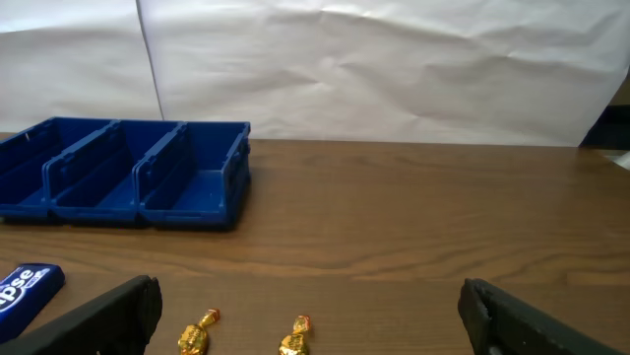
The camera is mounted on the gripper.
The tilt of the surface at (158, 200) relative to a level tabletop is 87 deg.
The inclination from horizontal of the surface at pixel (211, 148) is 85 deg.
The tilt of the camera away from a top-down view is 60 deg.
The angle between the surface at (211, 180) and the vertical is 88 deg.
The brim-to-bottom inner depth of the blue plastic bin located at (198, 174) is 7.8 centimetres.
